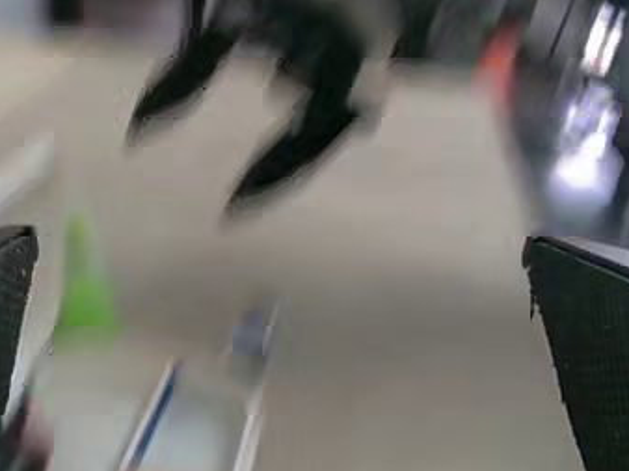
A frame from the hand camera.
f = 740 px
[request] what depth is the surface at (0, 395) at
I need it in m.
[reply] The depth is 0.086 metres.
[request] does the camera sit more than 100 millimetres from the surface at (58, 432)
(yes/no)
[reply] Yes
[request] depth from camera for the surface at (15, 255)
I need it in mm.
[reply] Its depth is about 92 millimetres.
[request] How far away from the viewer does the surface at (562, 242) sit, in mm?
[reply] Depth: 101 millimetres.
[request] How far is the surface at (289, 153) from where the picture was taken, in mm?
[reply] The surface at (289, 153) sits about 341 millimetres away.
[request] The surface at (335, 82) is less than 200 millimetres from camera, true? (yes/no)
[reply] No
